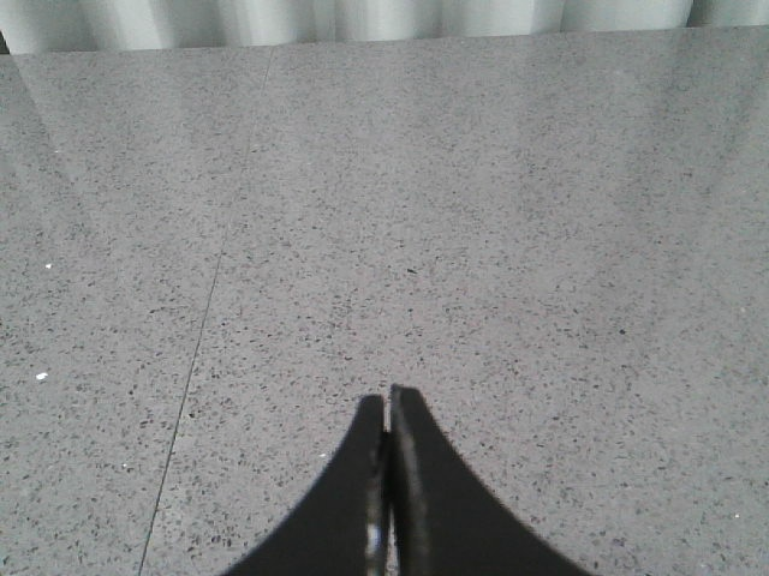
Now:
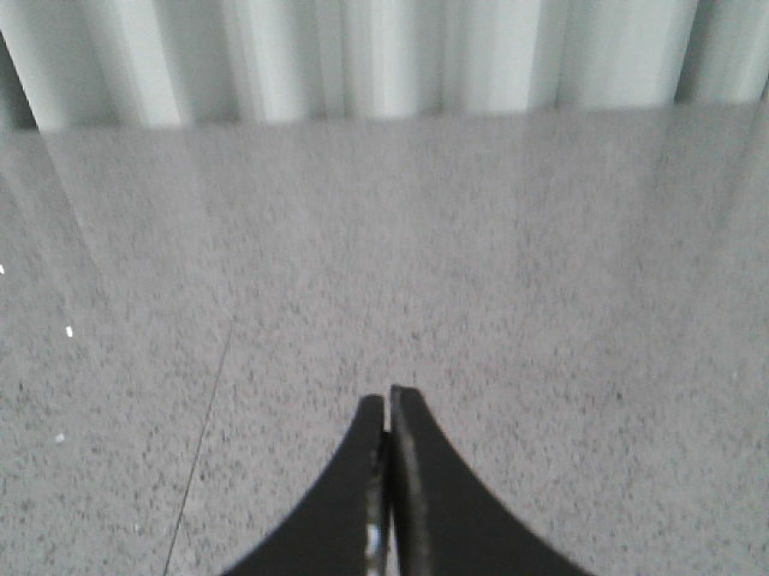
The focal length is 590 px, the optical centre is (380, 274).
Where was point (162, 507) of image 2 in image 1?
[151, 444]
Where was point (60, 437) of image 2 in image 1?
[43, 374]
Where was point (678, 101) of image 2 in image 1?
[691, 25]
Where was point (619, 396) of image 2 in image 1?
[622, 332]
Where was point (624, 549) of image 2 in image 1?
[624, 485]
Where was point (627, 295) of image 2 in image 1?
[633, 228]
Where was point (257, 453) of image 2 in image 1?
[248, 389]
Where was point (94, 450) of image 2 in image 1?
[78, 387]
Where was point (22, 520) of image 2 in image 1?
[6, 459]
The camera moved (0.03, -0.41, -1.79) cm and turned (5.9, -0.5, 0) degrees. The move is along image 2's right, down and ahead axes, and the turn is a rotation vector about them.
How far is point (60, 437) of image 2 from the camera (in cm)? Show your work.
Match in image 1: (43, 374)
Lens distortion: small
Corrected for the turn = (43, 374) rotated by (-5.9, 0.5, 0) degrees = (42, 437)
Disparity in x = 42 − 60 = -18 px
Pixels from centre = 42 − 380 = -338 px
Depth = (focal length × move right − pixels from centre × move ahead) / disparity = (590 × 0.03 − (-338) × (-1.79)) / (-18) = (17.7 − 605.02) / (-18) = -587.32 / (-18) = 32.6 cm
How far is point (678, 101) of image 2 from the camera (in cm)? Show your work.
Match in image 1: (691, 25)
Lens distortion: small
Corrected for the turn = (691, 25) rotated by (-5.9, 0.5, 0) degrees = (686, 93)
Disparity in x = 686 − 678 = 8 px, too small to triangulate
Depth by eye ≈ 70.5 cm
